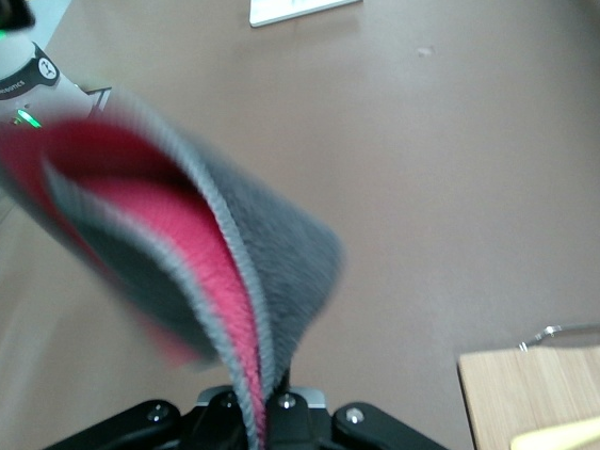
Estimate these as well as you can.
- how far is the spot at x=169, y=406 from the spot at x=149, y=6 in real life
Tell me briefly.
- Roughly 43.8 inches in a straight line.
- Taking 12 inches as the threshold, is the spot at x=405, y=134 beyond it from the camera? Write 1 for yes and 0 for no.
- 1
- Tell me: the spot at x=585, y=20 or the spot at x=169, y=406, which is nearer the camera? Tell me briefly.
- That's the spot at x=169, y=406.
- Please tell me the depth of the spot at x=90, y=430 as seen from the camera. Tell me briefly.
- The camera is 4.0 inches from the spot at x=90, y=430.
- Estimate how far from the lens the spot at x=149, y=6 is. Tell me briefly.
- Estimated at 39.4 inches.
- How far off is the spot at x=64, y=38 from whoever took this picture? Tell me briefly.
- 40.2 inches, roughly.
